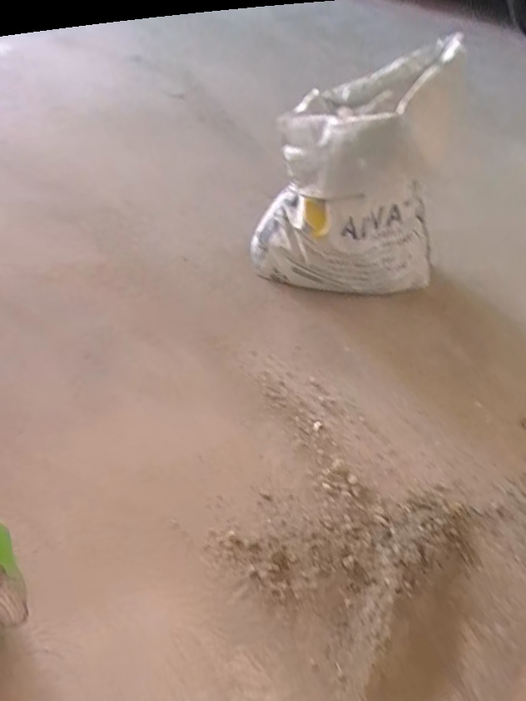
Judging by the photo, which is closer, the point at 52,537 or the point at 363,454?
the point at 52,537

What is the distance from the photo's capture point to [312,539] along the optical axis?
0.573 m

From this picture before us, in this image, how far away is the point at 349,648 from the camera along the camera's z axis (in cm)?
50.3

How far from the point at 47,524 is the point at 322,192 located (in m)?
0.590

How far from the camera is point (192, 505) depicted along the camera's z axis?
60.2 cm

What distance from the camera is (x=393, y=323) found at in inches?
32.17

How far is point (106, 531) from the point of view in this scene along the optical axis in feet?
1.901

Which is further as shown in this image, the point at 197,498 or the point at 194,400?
the point at 194,400

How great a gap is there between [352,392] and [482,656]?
36.1 cm

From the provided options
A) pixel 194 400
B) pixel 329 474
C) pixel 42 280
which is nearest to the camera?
pixel 329 474

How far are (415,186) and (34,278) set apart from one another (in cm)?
72.7

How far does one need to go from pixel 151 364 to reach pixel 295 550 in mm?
365

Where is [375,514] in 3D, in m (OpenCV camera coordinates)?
(0.146, 0.212, 0.603)

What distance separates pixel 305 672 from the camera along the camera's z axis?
1.611 ft

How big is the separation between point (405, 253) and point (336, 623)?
570mm

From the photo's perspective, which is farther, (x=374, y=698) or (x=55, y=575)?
(x=55, y=575)

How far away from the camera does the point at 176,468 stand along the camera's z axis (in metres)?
0.643

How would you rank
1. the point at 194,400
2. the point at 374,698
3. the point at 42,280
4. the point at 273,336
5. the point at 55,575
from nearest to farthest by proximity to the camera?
the point at 374,698 < the point at 55,575 < the point at 194,400 < the point at 273,336 < the point at 42,280

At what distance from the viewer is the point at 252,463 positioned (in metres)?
0.646

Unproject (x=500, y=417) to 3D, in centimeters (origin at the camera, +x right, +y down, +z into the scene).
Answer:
(37.2, 10.5, 73.1)

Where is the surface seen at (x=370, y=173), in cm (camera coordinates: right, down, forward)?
(15.1, -24.8, 65.3)

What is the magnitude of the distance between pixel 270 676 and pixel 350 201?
23.69 inches

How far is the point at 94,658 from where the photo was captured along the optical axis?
0.493m
